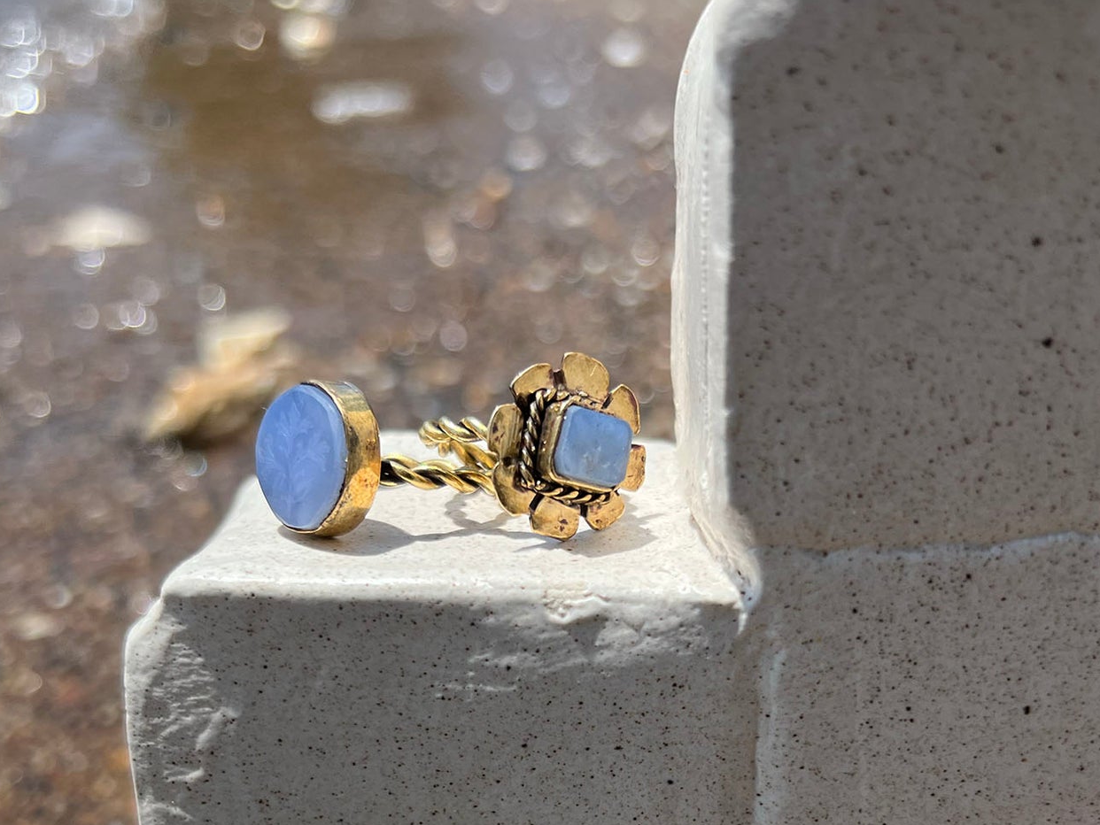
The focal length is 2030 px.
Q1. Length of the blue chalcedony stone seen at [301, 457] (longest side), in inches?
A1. 0.5 in

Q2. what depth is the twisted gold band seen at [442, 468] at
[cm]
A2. 17.7 cm

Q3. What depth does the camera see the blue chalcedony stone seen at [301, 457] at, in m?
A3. 0.168 m

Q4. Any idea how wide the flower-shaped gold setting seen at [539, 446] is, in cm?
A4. 1.6 cm

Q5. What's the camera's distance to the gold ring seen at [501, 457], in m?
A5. 0.172 m

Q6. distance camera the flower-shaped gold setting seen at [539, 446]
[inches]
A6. 6.7 in

